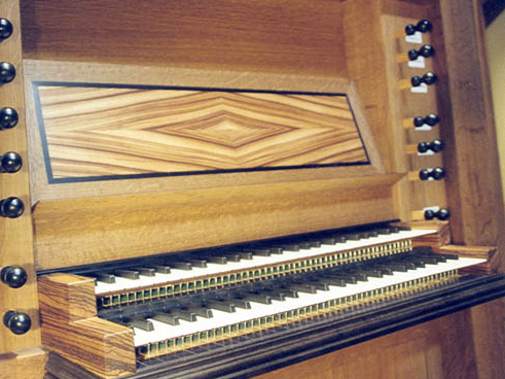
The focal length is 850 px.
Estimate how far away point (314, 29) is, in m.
1.753
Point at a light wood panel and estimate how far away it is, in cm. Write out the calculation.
Location: (188, 132)
Edge pixels: (40, 129), (358, 132)
Span in the image = √((358 − 40)² + (132 − 129)²) = 318 px
Actual span ≈ 55.0 cm
Depth = focal length × actual span / span in the image = 850 × 55.0 / 318 = 147.0 cm
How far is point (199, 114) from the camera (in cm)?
149.3
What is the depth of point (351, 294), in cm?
130.9
